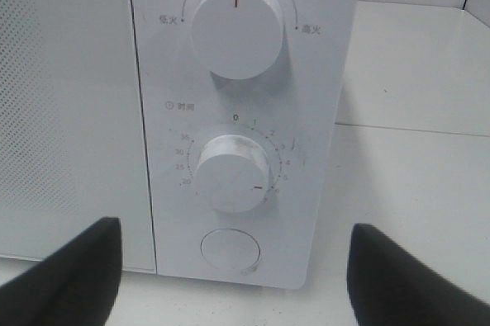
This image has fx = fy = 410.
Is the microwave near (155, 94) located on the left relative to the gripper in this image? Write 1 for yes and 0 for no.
1
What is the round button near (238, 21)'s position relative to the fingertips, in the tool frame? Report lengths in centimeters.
left: 0.4, up: 6.5 and forward: 6.8
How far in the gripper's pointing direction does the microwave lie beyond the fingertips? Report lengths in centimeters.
9.4
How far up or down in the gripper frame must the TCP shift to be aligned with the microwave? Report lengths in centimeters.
up: 3.0
